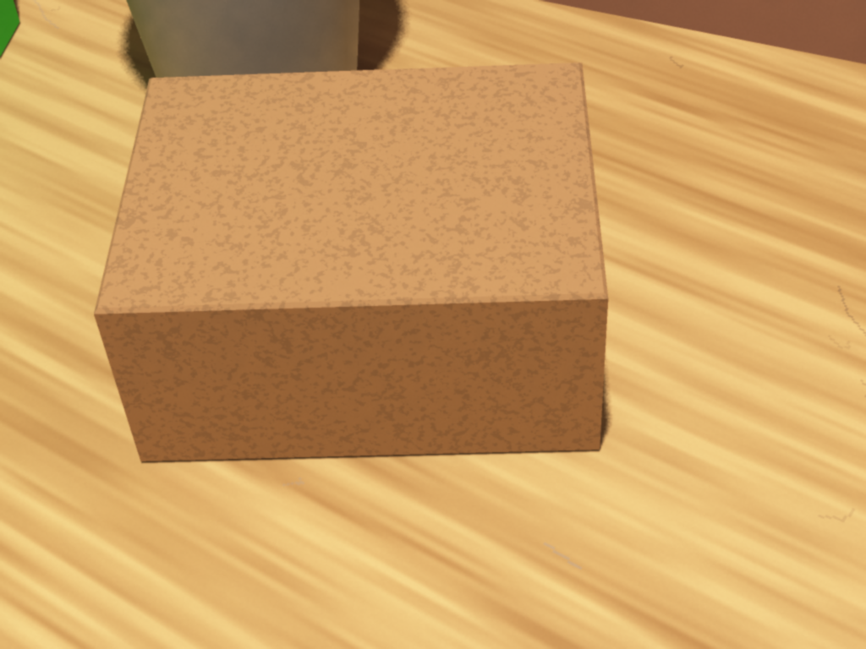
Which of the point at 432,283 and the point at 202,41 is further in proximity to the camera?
the point at 202,41

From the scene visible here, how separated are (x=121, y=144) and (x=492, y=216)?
0.137 m

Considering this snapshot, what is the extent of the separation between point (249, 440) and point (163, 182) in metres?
0.056

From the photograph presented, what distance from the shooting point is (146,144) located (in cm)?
30.2

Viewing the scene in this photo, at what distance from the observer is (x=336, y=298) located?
26.7cm

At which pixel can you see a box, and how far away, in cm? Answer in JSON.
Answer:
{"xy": [359, 265], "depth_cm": 27.3}

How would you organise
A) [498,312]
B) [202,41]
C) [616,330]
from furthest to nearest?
[202,41], [616,330], [498,312]

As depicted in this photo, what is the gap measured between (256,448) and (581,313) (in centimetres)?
7.7

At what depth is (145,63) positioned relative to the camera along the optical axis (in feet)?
1.316

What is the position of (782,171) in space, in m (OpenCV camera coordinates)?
(0.088, -0.038, 0.356)

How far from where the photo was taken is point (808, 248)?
0.337m

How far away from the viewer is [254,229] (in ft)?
0.924

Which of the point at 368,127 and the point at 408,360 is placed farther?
the point at 368,127

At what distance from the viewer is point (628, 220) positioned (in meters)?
0.346

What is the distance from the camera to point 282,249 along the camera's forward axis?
0.909 ft

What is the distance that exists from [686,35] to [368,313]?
6.82 inches

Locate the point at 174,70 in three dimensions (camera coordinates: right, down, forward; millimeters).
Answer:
(-65, -64, 357)

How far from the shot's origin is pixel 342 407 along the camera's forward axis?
288 millimetres
